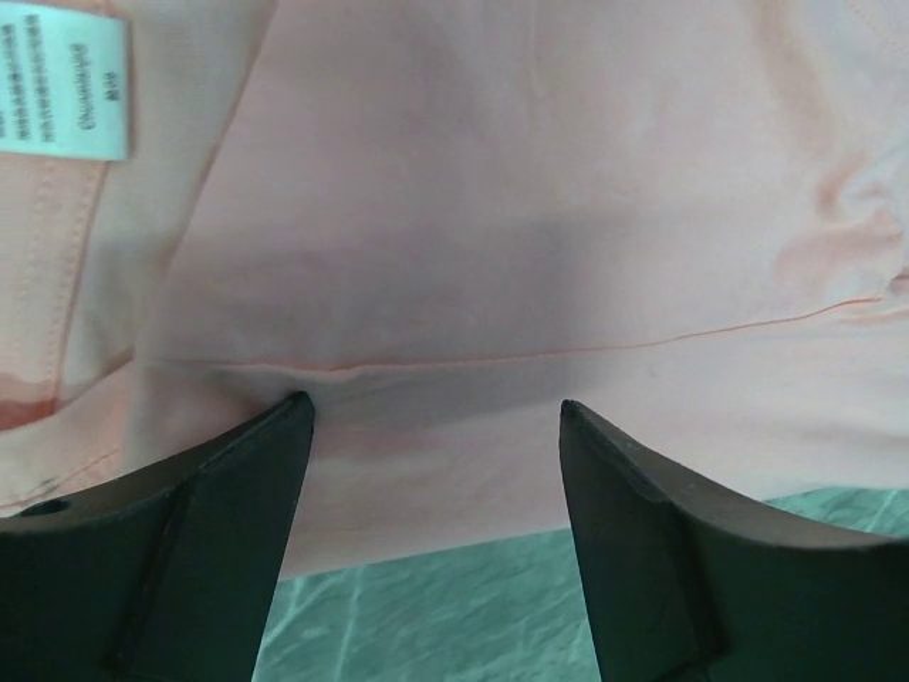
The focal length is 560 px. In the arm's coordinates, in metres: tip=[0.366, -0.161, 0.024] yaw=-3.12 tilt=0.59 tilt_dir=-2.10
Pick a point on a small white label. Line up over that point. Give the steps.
Small white label: at (64, 88)
Where the gripper would land: (418, 390)
Error right in the picture ≈ -0.070 m
Error up in the picture ≈ 0.078 m
Picture right, in the arm's axes = (cos(yaw), sin(yaw)) = (cos(-3.12), sin(-3.12)) = (-1.000, -0.022)
Picture up, in the arm's axes = (-sin(yaw), cos(yaw)) = (0.022, -1.000)
Move = error right · picture right + error up · picture up = -0.070 · (-1.000, -0.022) + 0.078 · (0.022, -1.000) = (0.072, -0.076) m
Goal = tip + move = (0.366, -0.161) + (0.072, -0.076) = (0.438, -0.237) m
Distance to move = √(0.072² + (-0.076)²) = 0.105 m
Lined up to begin with (within 0.02 m)? 0.105 ≥ 0.02, so no
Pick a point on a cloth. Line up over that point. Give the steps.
Cloth: at (446, 219)
Where the gripper would land: (418, 390)
Error right in the picture ≈ 0.008 m
Error up in the picture ≈ 0.048 m
Picture right, in the arm's axes = (cos(yaw), sin(yaw)) = (cos(-3.12), sin(-3.12)) = (-1.000, -0.022)
Picture up, in the arm's axes = (-sin(yaw), cos(yaw)) = (0.022, -1.000)
Move = error right · picture right + error up · picture up = 0.008 · (-1.000, -0.022) + 0.048 · (0.022, -1.000) = (-0.007, -0.048) m
Goal = tip + move = (0.366, -0.161) + (-0.007, -0.048) = (0.359, -0.209) m
Distance to move = √((-0.007)² + (-0.048)²) = 0.049 m
Lined up to begin with (within 0.02 m)? 0.049 ≥ 0.02, so no
